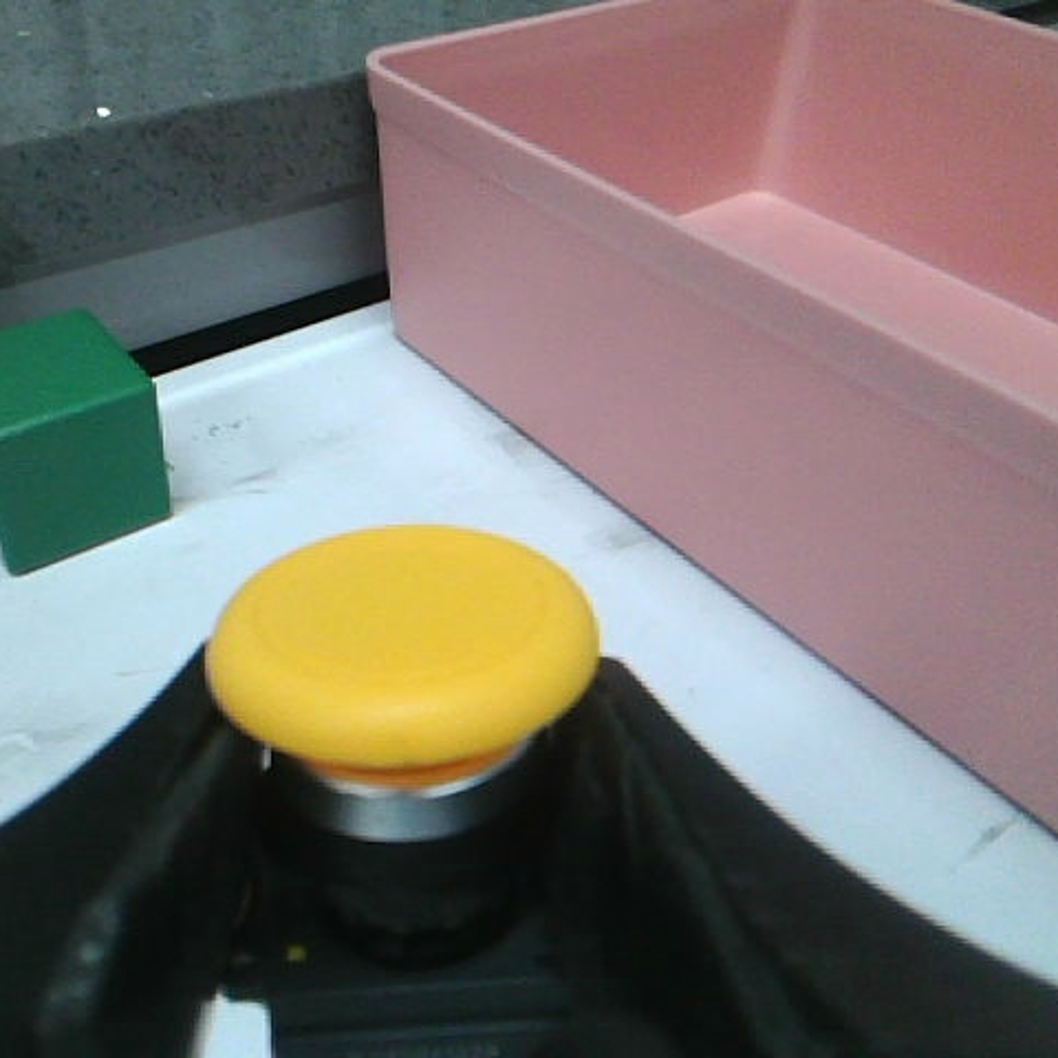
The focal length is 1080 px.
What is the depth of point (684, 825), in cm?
8.4
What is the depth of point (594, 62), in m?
0.403
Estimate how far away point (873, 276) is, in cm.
45.9
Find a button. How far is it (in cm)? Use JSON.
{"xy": [404, 651], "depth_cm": 10.0}
